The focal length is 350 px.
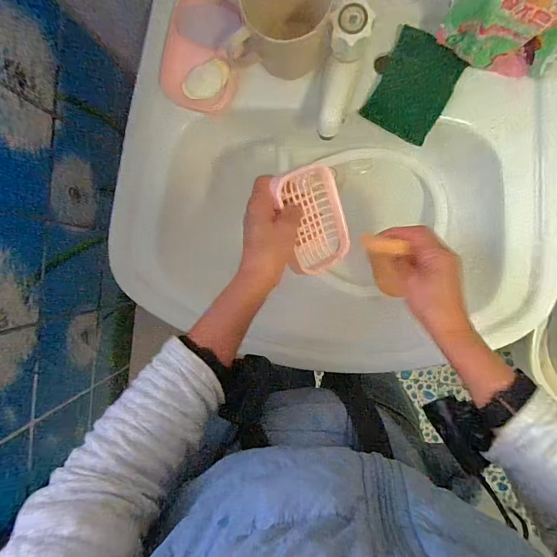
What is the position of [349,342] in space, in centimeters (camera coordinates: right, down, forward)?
(9.9, 9.0, 49.7)

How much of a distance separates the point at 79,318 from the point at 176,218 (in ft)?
0.90

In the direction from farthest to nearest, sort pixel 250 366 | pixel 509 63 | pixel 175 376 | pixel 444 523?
pixel 509 63
pixel 250 366
pixel 175 376
pixel 444 523

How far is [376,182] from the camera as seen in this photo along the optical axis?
22.68 inches

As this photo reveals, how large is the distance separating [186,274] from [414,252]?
32.3cm

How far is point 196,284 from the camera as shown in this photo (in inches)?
21.50

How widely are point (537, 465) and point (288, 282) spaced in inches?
12.86

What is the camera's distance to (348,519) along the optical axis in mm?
191

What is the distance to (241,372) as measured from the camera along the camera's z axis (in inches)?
14.07

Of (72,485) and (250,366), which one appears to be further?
(250,366)

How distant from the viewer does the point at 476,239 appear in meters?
0.49

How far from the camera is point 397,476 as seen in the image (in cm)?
23.9

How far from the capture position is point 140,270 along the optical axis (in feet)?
1.56

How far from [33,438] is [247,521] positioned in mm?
491

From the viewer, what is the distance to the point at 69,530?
0.726ft

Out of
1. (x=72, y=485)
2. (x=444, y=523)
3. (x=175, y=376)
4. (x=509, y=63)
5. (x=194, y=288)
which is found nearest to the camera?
(x=444, y=523)

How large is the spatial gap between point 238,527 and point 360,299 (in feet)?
1.15

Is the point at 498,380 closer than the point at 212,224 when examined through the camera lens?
Yes

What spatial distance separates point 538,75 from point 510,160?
0.09 m

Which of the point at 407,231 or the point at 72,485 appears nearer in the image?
the point at 72,485

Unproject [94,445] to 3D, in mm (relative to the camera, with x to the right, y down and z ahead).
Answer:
(-146, 132, 277)

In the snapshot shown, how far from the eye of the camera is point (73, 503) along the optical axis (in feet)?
0.77

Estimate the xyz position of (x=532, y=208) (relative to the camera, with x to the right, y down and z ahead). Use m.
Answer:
(0.316, -0.087, 0.444)
